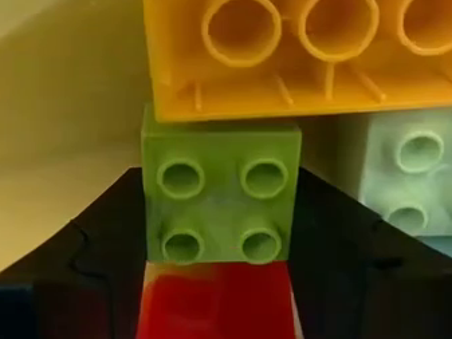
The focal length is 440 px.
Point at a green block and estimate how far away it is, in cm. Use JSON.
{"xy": [220, 165], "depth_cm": 8.2}
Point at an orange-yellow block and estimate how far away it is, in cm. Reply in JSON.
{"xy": [372, 15], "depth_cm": 6.7}
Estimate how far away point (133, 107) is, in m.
0.10
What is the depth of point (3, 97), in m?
0.10
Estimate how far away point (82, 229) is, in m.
0.07
